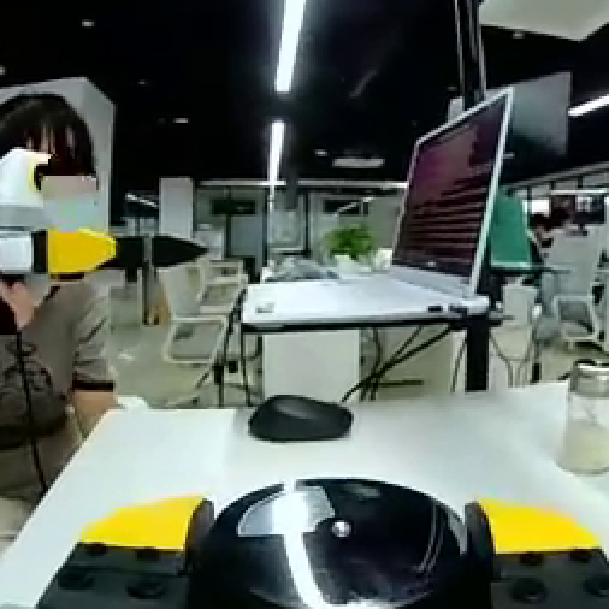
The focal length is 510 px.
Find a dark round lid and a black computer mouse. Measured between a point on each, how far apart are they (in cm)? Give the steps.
Dark round lid: pixel (323, 559), depth ≈ 8.5 cm
Black computer mouse: pixel (285, 420), depth ≈ 46.4 cm
Difference in the image plane ≈ 9.7 cm
Depth difference = 46.4 - 8.5 = 37.9 cm
Total distance = √(difference in the image plane² + depth difference²) = √(9.7² + 37.9²) = 39.1 cm
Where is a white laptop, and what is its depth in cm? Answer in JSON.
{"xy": [434, 181], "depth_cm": 73.3}
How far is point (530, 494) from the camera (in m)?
0.34
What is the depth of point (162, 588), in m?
0.07
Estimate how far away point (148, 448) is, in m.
0.42
